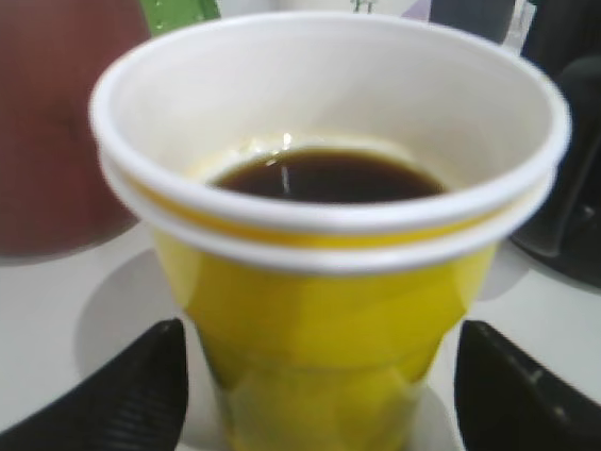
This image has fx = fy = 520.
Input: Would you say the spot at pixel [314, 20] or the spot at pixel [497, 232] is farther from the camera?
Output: spot at pixel [314, 20]
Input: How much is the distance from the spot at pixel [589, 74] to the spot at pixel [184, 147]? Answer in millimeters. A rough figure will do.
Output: 93
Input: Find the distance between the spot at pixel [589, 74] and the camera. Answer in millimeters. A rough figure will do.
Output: 121
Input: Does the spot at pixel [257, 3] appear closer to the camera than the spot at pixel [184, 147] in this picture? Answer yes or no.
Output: no
